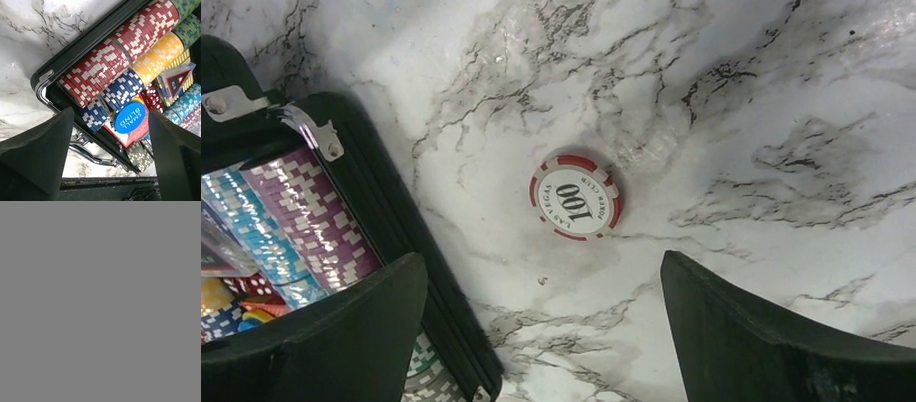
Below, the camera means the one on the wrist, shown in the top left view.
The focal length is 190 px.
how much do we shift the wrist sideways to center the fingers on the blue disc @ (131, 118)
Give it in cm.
Just about 2.3 centimetres to the right.
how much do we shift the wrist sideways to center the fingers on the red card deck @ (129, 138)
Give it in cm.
Just about 2.3 centimetres to the right.
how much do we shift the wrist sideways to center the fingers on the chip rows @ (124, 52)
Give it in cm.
Just about 1.2 centimetres to the right.
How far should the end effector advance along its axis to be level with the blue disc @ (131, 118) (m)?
Approx. 0.048 metres.
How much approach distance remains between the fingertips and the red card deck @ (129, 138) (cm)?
It's 4.7 centimetres.
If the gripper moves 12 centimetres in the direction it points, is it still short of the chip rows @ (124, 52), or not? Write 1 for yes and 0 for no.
0
